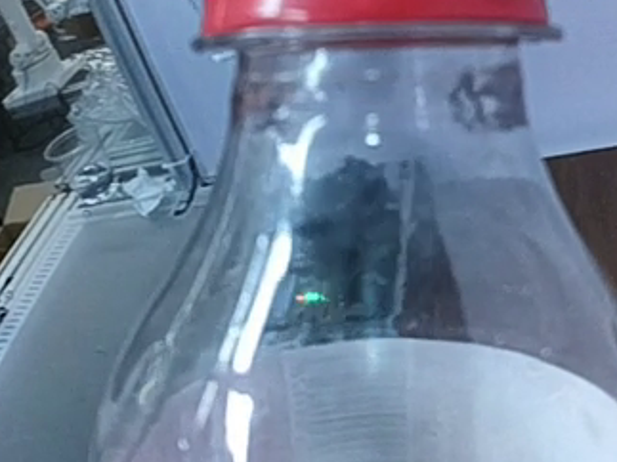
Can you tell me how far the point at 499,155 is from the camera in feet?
0.20

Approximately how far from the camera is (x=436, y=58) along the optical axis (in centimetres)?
5.8

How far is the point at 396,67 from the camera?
0.191 feet

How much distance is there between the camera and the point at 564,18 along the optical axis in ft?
1.94

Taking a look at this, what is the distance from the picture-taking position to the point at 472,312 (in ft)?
0.20

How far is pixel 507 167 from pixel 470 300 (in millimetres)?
14

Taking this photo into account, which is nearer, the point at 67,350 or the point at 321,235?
the point at 321,235

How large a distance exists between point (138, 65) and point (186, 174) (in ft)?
0.49

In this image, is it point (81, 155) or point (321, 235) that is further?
point (81, 155)

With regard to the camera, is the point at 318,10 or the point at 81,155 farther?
the point at 81,155

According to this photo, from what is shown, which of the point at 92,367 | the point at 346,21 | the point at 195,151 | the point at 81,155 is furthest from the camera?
the point at 81,155

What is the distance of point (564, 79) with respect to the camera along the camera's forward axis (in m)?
0.64

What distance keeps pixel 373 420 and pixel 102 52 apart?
3.676 ft

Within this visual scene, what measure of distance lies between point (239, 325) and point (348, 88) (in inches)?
0.99

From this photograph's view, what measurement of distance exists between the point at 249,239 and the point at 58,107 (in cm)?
130.3

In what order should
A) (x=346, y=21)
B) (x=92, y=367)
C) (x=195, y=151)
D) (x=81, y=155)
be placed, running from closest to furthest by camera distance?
(x=346, y=21) → (x=92, y=367) → (x=195, y=151) → (x=81, y=155)

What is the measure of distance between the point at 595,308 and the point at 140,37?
2.386 ft

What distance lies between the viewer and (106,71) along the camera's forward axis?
39.67 inches

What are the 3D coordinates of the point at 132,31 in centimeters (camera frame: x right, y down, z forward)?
(-20.8, -22.6, 71.1)

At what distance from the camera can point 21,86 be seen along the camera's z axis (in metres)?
1.25

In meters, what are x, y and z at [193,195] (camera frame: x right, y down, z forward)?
(-0.144, -0.043, 0.808)

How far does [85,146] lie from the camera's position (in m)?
1.01

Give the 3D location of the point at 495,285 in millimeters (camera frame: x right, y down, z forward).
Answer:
(18, 5, 60)
